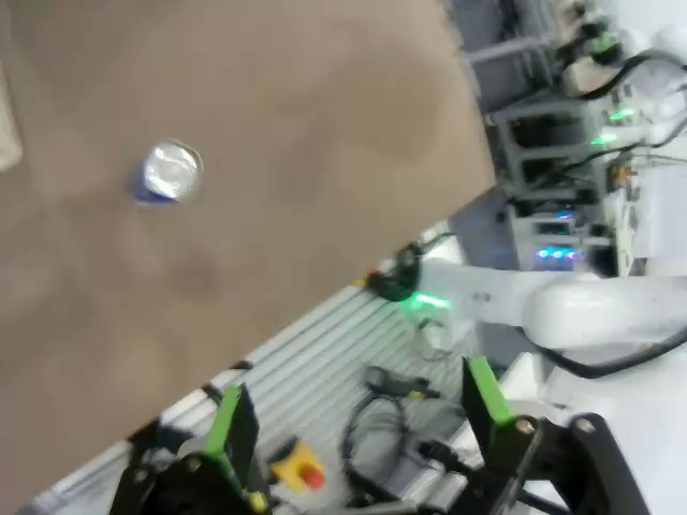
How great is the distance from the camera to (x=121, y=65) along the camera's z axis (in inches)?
14.72

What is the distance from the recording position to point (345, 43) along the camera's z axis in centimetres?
59.7

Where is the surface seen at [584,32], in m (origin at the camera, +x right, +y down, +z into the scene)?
(1.462, -1.381, 1.664)

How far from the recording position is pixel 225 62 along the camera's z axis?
0.474 m

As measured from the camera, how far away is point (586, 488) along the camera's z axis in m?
0.071

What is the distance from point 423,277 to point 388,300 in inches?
4.37

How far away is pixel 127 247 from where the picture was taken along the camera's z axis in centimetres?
40.5

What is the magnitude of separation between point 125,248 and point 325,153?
342mm

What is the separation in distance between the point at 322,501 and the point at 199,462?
0.773 metres

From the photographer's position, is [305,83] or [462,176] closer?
[305,83]

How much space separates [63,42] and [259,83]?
0.285 metres

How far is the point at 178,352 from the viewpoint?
45.4 cm

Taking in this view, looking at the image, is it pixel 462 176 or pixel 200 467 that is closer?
pixel 200 467

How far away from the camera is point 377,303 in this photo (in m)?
0.791

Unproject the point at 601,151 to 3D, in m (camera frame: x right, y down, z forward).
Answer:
(1.479, -0.640, 1.759)

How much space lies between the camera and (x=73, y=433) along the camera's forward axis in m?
0.355

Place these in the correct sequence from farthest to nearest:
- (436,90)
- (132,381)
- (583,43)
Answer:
(583,43) → (436,90) → (132,381)

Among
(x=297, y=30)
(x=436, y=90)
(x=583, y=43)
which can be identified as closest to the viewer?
(x=297, y=30)

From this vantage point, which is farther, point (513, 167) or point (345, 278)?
point (513, 167)

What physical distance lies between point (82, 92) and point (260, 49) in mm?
270

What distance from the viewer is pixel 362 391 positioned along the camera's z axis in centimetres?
76.8

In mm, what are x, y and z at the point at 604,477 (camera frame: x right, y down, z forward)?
(62, 49, 65)

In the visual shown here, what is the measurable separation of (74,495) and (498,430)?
61.8cm
